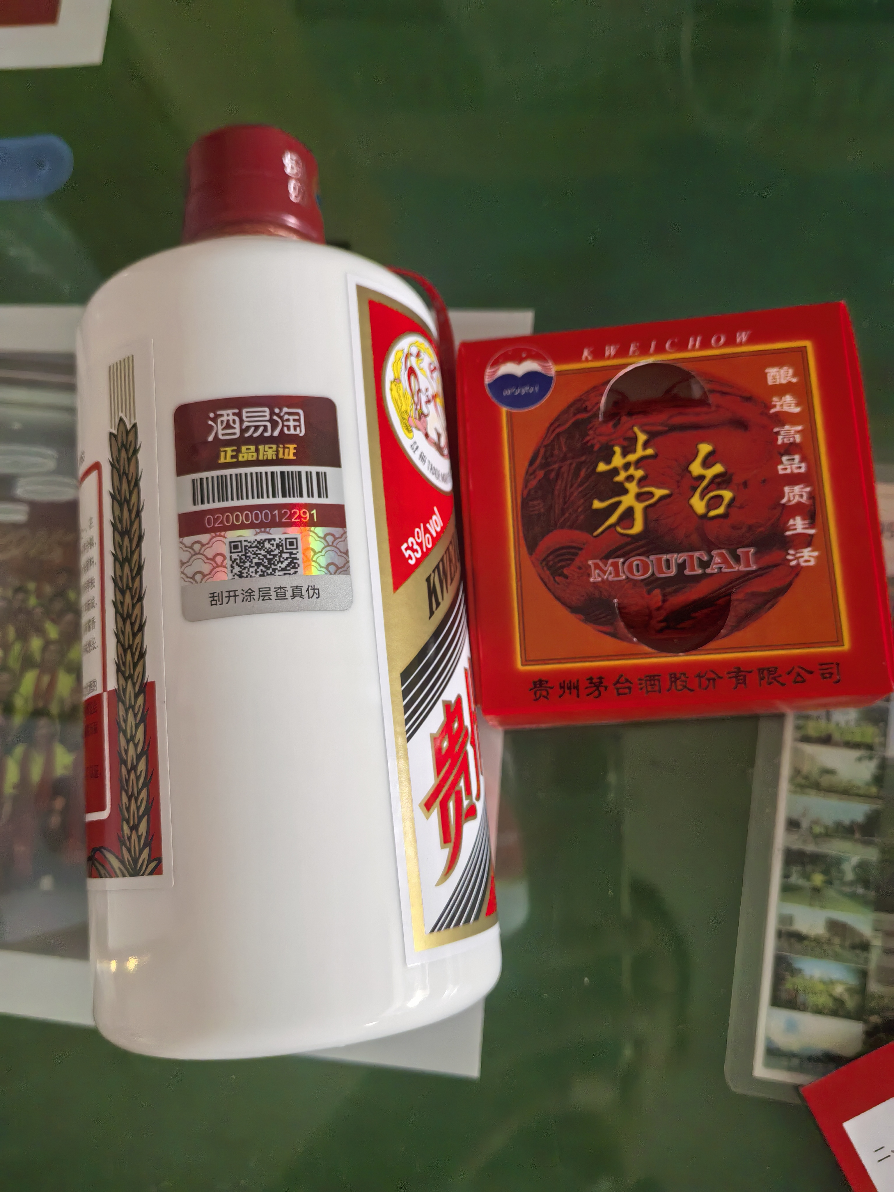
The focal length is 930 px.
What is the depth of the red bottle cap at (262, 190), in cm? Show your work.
Edge pixels: (188, 183), (318, 183)
Physical span ~ 3.0 cm
Apparent span = 318 - 188 = 130 px
Depth = focal length * physical span / apparent span = 930 * 3.0 / 130 = 21.5 cm
